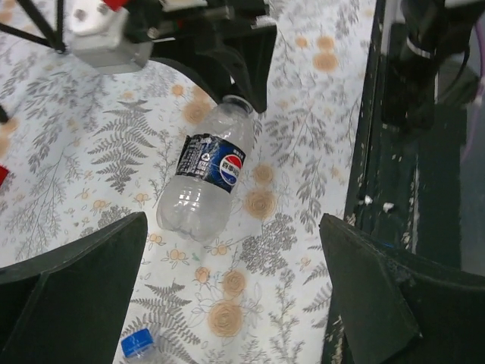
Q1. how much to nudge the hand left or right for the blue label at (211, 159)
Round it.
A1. 2 centimetres to the left.

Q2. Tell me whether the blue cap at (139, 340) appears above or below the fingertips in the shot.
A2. Below.

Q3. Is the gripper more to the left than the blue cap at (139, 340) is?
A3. No.

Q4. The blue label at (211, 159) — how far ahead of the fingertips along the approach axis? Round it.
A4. 9 centimetres.

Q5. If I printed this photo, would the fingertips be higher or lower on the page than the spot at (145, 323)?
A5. Higher.

